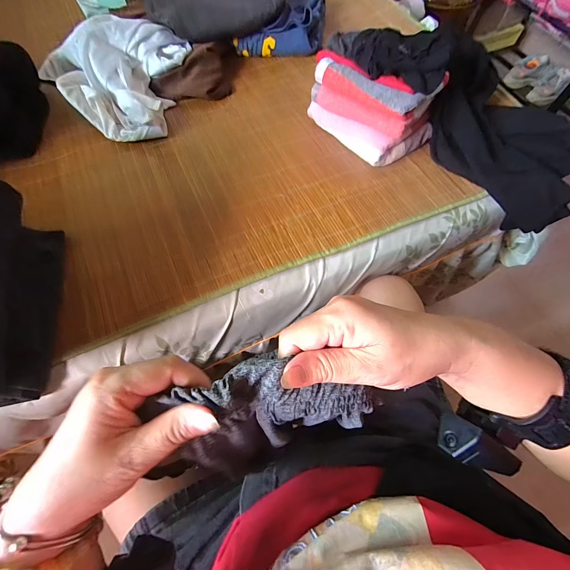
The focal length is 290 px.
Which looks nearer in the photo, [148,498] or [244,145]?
[148,498]

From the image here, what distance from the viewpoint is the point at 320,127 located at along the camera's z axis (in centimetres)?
60.1

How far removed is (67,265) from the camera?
1.513ft

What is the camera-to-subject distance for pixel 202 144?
59.1cm

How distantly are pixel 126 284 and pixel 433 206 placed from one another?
1.723 feet

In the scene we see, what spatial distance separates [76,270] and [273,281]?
312 mm

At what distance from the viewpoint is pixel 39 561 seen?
15.3cm

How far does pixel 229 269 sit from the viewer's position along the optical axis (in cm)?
45.9

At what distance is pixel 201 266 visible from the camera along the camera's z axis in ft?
1.522

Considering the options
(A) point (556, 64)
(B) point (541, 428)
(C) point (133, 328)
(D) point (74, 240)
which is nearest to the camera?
(B) point (541, 428)

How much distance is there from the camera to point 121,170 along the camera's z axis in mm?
565

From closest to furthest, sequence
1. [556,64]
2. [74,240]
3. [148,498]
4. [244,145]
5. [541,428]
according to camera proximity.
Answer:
[541,428], [148,498], [74,240], [244,145], [556,64]

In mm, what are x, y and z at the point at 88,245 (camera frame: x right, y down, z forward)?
(-325, -65, 479)

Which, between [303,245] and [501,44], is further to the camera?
[501,44]

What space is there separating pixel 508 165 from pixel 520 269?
0.805 meters

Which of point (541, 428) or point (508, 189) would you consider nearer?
point (541, 428)

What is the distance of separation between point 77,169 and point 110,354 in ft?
1.298

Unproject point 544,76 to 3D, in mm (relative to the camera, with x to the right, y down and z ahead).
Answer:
(1102, -883, 1228)

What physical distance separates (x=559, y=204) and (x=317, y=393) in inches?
23.01

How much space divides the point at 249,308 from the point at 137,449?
0.298 metres

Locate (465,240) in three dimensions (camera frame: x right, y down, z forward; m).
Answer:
(0.341, -0.085, 0.545)

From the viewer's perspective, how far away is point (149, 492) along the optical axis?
1.188 feet

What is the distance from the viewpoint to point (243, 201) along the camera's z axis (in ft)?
1.705
